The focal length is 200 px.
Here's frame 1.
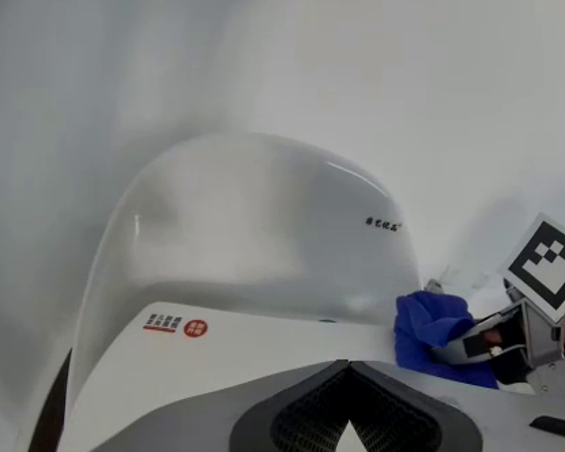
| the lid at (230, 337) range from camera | 18 cm. |
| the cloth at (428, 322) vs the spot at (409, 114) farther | The spot at (409, 114). |
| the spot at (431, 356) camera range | 15 cm. |
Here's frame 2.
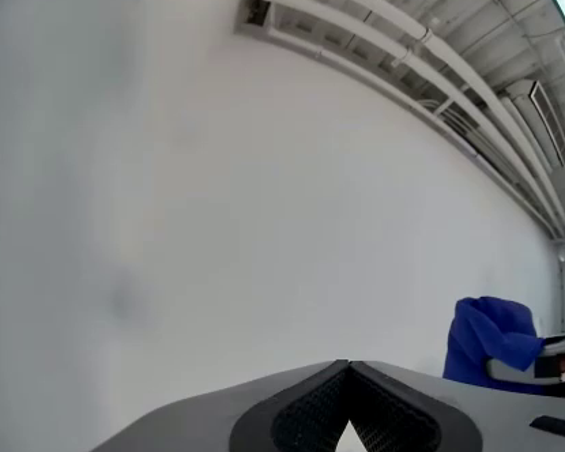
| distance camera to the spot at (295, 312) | 77 cm. |
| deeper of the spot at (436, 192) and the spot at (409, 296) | The spot at (436, 192). |
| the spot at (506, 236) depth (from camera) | 137 cm. |
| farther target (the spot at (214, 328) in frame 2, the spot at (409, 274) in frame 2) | The spot at (409, 274) in frame 2. |
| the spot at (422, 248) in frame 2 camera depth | 101 cm. |
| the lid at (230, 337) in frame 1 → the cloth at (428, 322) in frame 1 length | 20 cm. |
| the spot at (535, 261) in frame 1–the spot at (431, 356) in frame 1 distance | 14 cm. |
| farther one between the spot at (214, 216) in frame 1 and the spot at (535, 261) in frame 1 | The spot at (214, 216) in frame 1. |
